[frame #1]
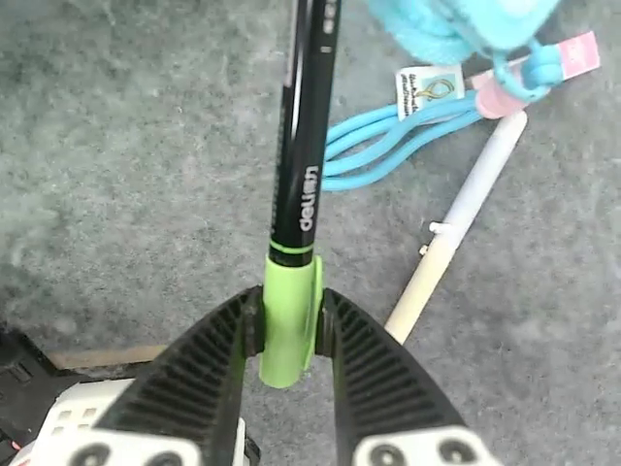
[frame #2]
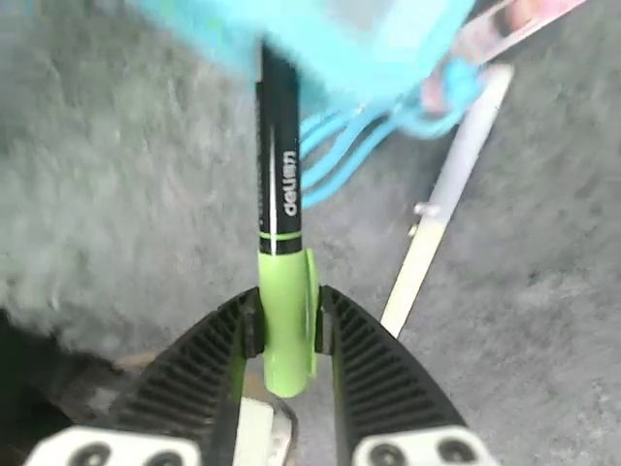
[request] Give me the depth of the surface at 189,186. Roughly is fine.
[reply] The surface at 189,186 sits about 21 centimetres away.
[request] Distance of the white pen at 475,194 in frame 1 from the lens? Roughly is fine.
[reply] Somewhere near 21 centimetres.
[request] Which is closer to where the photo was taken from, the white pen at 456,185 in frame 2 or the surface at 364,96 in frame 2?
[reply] The surface at 364,96 in frame 2 is closest.
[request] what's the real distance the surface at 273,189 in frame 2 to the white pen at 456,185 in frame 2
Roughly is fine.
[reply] Approximately 12 centimetres.
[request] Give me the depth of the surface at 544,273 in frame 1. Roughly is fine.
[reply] Close to 23 centimetres.
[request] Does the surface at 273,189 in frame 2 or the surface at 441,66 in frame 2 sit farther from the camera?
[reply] I'd go with the surface at 441,66 in frame 2.
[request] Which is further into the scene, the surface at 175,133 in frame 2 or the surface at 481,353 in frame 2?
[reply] I think the surface at 481,353 in frame 2.
